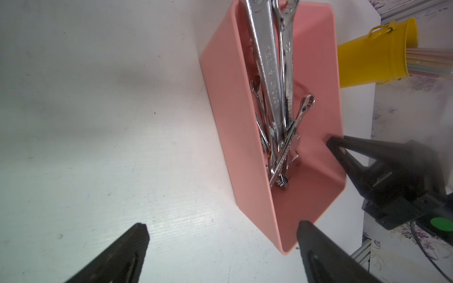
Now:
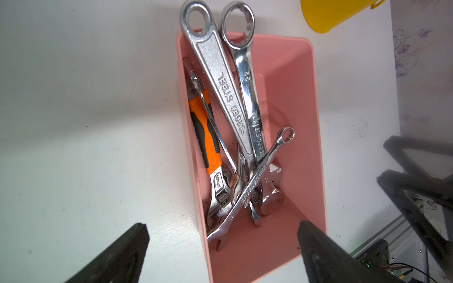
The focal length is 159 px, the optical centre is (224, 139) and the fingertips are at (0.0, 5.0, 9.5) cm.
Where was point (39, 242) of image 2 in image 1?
[73, 224]
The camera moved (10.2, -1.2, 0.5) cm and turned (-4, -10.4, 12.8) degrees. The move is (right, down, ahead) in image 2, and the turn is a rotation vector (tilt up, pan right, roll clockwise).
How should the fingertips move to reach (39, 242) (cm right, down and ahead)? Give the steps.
Same point in image 1: (73, 224)
Lens distortion: small
With the camera's turn undone = (73, 224) rotated by (4, 10.4, -12.8) degrees = (141, 224)
Disparity in x = 141 − 39 = 102 px
Pixels from centre = 141 − 224 = -83 px
Depth = (focal length × move right − pixels from centre × move ahead) / disparity = (159 × 10.2 − (-83) × 0.5) / 102 = (1621.8 − (-41.5)) / 102 = 1663.3 / 102 = 16.3 cm
Right of the camera ≈ -19.1 cm
Down from the camera ≈ 9.9 cm
From the fingertips = (right, down, depth) − fingertips = (-19.1, 9.9, 16.3) − (0.0, 5.0, 9.5) = (-19.1, 4.9, 6.8) cm
Would closing now pinch that exact spot? no
